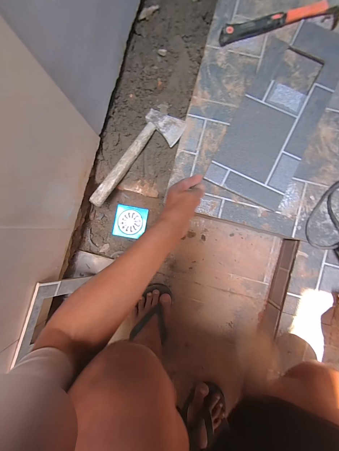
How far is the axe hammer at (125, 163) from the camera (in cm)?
55.7
